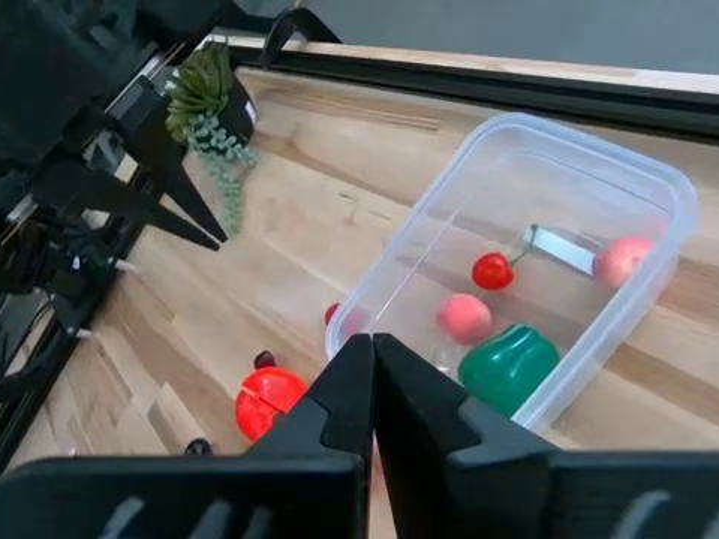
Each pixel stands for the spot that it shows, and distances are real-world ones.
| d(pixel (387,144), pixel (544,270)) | 0.189 metres |
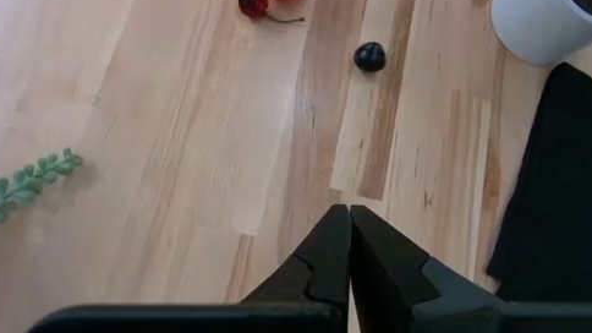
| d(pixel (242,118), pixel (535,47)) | 0.269 metres |
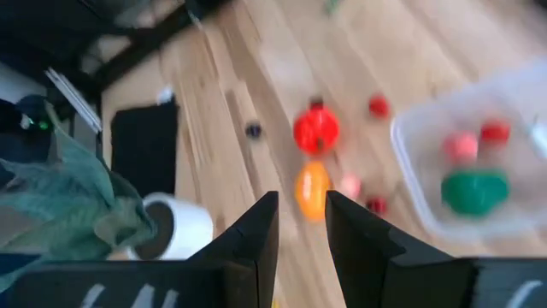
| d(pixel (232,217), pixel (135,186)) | 0.213 metres |
